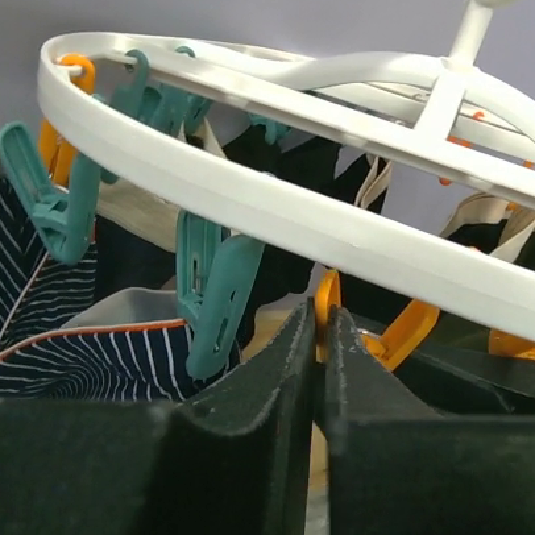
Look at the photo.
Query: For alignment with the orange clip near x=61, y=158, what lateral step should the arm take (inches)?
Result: left 4.8 inches
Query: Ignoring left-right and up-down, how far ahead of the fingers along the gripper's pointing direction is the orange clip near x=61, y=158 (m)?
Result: 0.097 meters
